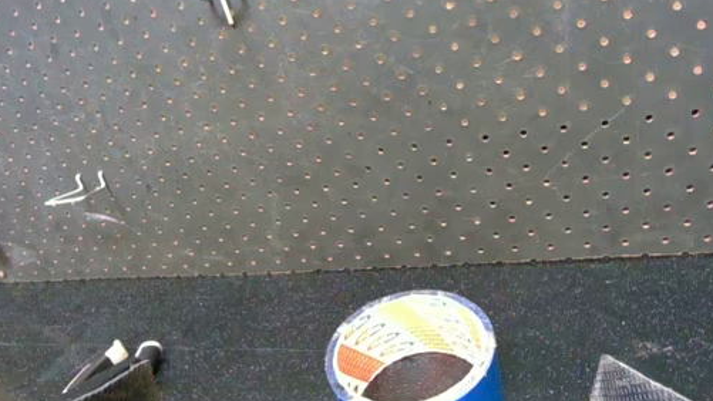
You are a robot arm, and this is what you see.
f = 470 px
How far is pixel (x=443, y=64) from me, looking through this camera? Answer in cm. Leave out the unit.
31.6
How distant is pixel (x=407, y=363) from pixel (x=256, y=202)? Answer in cm. Leave out the unit.
19.3
From where this photo was taken, how far away is pixel (x=93, y=103)? Answer in cm. Leave out the unit.
41.4
How far does the camera sit from pixel (x=346, y=390)? Answer in cm. Leave out the unit.
22.7
How long would a straight line from pixel (x=379, y=317) to pixel (x=591, y=329) be? Answer in cm. Leave out the unit.
13.6
If you measured straight from pixel (x=346, y=390) to pixel (x=443, y=64) with a ruler, what would you get? Answer in cm. Leave out the unit.
21.5
Range to pixel (x=407, y=363)? Answer in cm. Leave out the unit.
29.6
